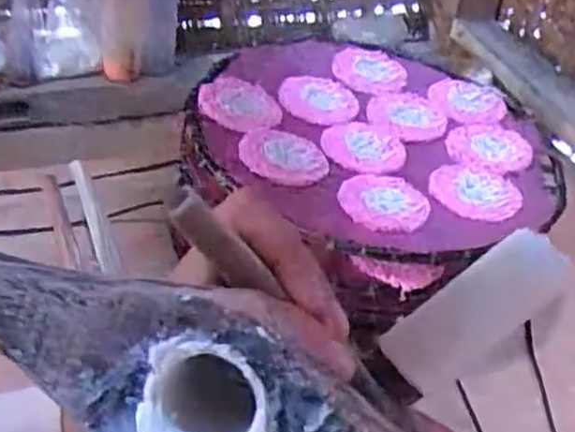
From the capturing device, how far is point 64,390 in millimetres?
236

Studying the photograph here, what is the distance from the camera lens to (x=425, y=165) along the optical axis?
0.716 meters

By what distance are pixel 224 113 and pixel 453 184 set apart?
22.5 centimetres

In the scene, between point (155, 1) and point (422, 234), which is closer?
point (422, 234)

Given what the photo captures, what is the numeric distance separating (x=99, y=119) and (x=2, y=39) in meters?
0.188

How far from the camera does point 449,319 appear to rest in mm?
317

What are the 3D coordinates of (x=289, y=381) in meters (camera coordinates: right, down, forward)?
(0.001, 0.050, 0.224)

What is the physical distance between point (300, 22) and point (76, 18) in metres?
0.444

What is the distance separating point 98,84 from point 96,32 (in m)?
0.084

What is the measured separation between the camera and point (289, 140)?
2.301 ft

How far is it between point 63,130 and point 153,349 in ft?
3.294

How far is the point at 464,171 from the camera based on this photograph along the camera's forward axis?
2.361 feet

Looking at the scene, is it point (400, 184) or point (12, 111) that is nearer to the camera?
point (400, 184)

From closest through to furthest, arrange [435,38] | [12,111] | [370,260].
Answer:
[370,260] < [12,111] < [435,38]

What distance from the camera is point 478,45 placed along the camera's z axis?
4.265 feet

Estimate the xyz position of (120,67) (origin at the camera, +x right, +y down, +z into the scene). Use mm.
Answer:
(-269, -239, 1183)

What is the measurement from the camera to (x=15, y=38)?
112.1cm

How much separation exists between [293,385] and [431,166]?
520 mm

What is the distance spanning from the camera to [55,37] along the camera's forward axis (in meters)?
1.143

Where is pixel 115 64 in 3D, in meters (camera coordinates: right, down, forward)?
(-0.276, -0.244, 1.179)

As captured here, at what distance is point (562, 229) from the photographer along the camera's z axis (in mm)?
854

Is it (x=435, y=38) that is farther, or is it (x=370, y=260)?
(x=435, y=38)

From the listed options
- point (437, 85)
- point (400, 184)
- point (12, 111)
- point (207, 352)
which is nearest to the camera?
point (207, 352)
